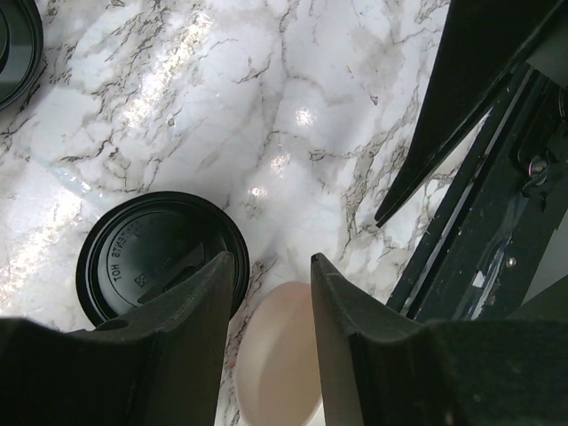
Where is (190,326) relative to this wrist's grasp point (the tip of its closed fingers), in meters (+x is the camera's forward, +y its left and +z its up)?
(-0.069, 0.016, -0.007)

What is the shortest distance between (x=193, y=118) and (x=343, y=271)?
15.4 centimetres

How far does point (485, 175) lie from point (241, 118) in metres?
0.25

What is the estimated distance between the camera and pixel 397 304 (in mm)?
297

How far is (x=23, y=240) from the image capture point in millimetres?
182

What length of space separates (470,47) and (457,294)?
0.961ft

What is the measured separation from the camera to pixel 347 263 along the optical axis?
269 mm

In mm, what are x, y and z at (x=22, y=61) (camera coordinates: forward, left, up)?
(172, 132, 78)

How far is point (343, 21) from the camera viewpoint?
10.08 inches

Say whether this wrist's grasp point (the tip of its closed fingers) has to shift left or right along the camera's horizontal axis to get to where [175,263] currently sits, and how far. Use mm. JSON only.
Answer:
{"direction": "left", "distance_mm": 61}

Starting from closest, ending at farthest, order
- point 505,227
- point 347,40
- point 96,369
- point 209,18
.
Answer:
1. point 96,369
2. point 209,18
3. point 347,40
4. point 505,227

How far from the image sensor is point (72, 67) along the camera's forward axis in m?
0.19

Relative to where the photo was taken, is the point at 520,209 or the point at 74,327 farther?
the point at 520,209

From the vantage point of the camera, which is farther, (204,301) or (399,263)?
(399,263)

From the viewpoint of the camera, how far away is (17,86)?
168 mm

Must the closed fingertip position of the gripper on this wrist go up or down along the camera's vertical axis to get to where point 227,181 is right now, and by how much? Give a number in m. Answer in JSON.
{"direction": "up", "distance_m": 0.042}

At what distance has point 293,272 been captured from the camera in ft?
0.82

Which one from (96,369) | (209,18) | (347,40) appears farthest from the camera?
(347,40)

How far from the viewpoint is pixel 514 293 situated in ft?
1.16

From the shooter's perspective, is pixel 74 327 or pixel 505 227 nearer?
pixel 74 327

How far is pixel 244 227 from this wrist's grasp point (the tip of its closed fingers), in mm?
87

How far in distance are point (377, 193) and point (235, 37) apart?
154 millimetres

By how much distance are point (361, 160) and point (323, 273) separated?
0.17m

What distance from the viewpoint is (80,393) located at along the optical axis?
0.145 ft

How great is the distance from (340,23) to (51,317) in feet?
0.88

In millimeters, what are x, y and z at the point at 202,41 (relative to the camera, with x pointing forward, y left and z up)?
(214, 52, 109)

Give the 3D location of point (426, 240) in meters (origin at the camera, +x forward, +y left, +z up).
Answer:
(0.305, -0.123, -0.021)
